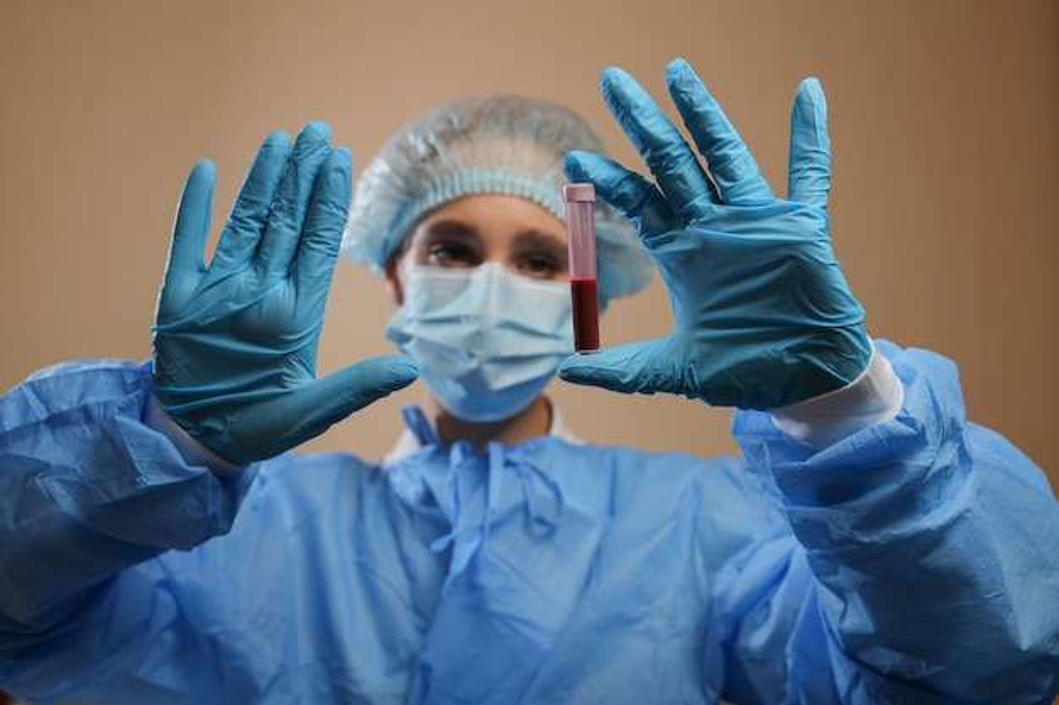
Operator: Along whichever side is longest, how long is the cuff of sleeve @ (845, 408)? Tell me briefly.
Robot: Around 68mm, longest side.
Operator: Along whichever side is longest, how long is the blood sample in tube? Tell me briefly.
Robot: Around 93mm, longest side.
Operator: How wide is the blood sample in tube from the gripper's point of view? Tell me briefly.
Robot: About 13mm across.
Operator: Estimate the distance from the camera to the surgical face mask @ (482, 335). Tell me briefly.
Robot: 1019mm, roughly.
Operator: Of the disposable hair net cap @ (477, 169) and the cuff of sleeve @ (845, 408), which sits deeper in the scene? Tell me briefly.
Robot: That's the disposable hair net cap.
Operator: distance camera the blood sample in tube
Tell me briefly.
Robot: About 832mm from the camera.
